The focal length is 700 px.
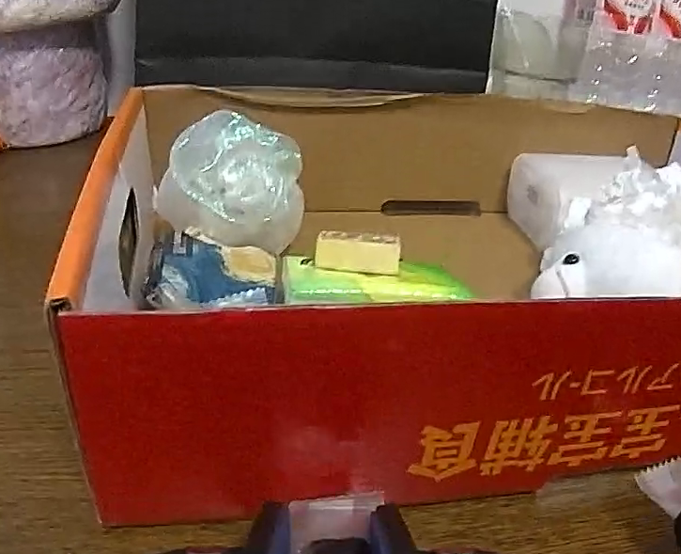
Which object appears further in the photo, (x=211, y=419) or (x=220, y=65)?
(x=220, y=65)

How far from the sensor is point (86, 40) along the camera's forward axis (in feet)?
1.59

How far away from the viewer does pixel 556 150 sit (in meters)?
0.40

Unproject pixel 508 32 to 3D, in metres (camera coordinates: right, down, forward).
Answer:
(0.142, -0.210, 0.562)

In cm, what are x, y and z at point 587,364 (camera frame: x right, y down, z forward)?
(6.5, 2.2, 17.5)

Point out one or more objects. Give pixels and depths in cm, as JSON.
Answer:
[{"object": "plush toy", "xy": [645, 268], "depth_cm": 24.2}, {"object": "red cardboard box", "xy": [523, 395], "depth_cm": 17.6}]

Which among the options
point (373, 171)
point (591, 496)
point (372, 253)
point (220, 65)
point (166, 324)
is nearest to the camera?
point (166, 324)

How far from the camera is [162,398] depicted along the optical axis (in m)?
0.16

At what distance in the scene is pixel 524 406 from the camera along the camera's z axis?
0.18 m

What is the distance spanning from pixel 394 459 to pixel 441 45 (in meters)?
0.38

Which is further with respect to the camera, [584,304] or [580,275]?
[580,275]

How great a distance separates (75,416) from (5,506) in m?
0.06

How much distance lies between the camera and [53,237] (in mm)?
349

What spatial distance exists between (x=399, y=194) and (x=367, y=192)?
0.061 ft

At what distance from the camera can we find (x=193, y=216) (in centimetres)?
29.6

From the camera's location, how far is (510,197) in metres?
0.39

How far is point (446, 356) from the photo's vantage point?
0.541 ft

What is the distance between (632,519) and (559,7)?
0.53 metres
